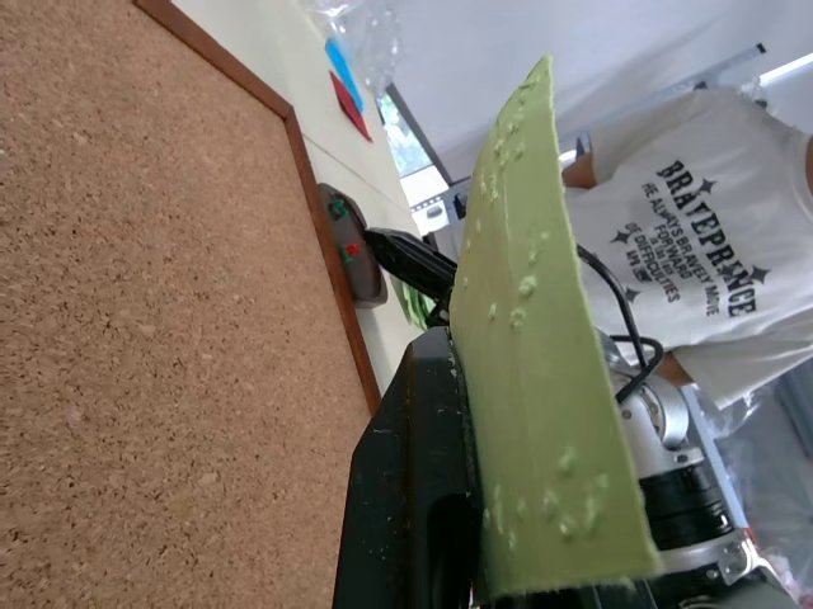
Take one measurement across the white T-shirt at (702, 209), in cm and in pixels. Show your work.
True size: about 52.0 cm
Edges: (662, 101), (766, 382)
Size in pixels = sqrt((766 - 662)^2 + (382 - 101)^2) = 300 px
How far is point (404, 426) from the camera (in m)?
0.069
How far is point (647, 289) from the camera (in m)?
0.766
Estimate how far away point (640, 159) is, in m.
0.818
